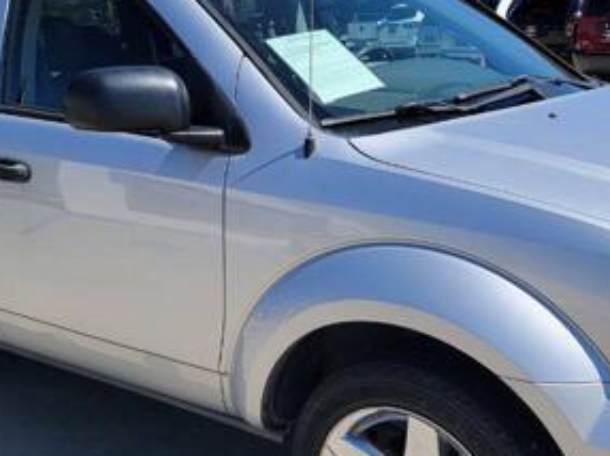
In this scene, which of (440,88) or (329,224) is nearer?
(329,224)

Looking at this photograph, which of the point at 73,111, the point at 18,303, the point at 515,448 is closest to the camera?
the point at 515,448

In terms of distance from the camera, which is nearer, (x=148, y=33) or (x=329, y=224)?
(x=329, y=224)

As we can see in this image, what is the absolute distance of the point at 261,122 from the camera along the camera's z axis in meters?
2.69

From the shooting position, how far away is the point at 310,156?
2.58 meters

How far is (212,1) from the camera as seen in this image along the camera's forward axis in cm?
297

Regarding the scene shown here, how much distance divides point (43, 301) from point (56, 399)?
1.22m

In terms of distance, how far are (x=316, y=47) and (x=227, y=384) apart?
0.99m

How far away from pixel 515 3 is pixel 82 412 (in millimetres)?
15116

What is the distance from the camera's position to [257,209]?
264cm

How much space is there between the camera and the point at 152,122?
2668 mm

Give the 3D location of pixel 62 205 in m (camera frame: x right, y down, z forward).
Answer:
(-0.73, -0.07, 3.11)

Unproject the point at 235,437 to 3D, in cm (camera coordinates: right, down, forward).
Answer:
(-27, 81, 393)

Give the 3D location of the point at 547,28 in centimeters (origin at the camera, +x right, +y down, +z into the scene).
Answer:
(399, -328, 1665)

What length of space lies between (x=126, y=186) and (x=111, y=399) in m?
1.67

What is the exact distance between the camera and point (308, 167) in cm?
257

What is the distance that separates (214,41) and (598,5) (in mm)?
12346

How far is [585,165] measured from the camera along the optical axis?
2424mm

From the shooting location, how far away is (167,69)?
2793 mm

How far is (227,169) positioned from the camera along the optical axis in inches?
107

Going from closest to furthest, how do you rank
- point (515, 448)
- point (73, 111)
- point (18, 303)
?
point (515, 448) < point (73, 111) < point (18, 303)

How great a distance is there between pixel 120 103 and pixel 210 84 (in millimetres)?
302

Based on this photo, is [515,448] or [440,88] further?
[440,88]
